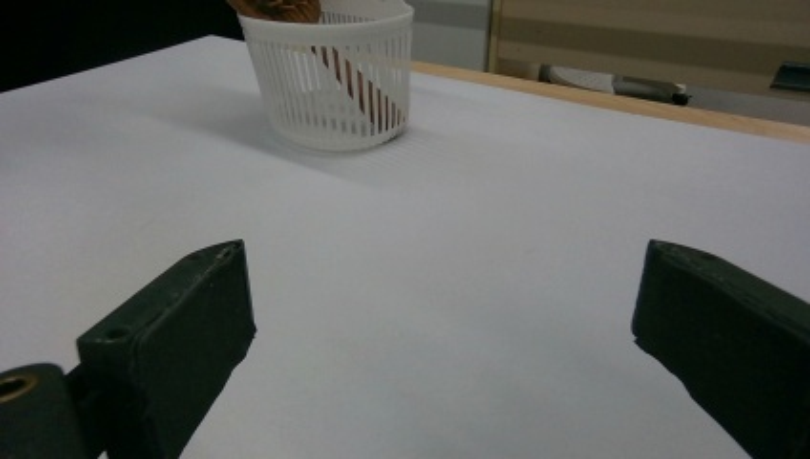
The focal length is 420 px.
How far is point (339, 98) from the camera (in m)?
0.299
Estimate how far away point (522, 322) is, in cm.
19.8
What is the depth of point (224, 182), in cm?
30.3
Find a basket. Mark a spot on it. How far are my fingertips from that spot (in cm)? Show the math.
Where the fingertips would meet: at (436, 261), depth ~ 11.2 cm
Basket: at (329, 81), depth ~ 29.1 cm
Forward = object depth - fingertip depth = 29.1 - 11.2 = 17.9 cm
Right of the fingertips ~ -6.1 cm
Down from the fingertips ~ -11.3 cm
Distance = sqrt(forward**2 + right**2 + down**2) = sqrt(17.9**2 + (-6.1)**2 + (-11.3)**2) = 22.0 cm
